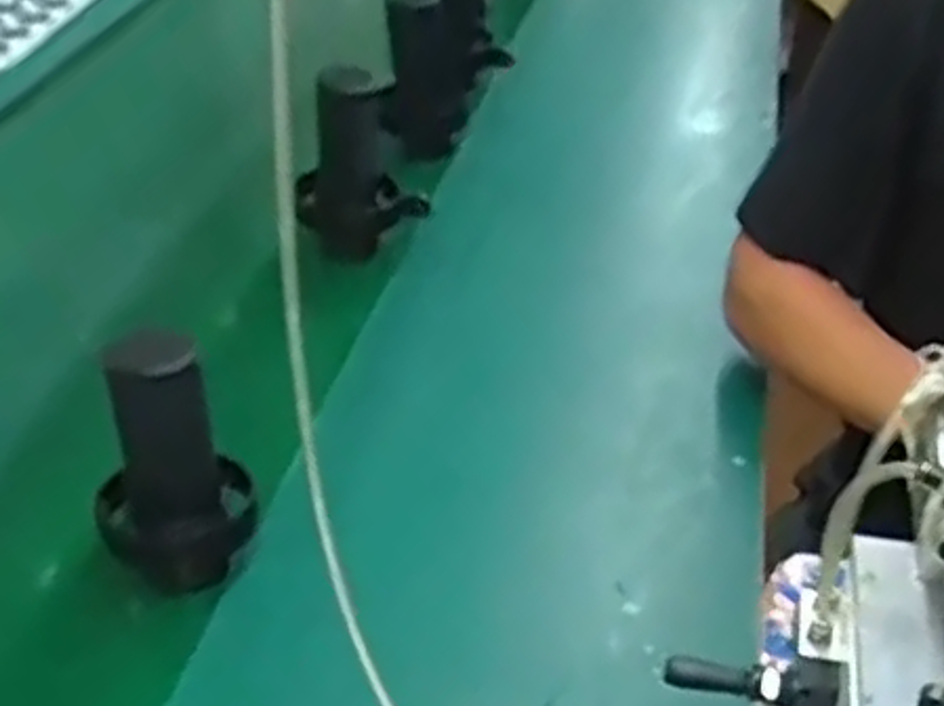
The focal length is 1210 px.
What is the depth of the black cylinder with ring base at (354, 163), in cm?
109.1
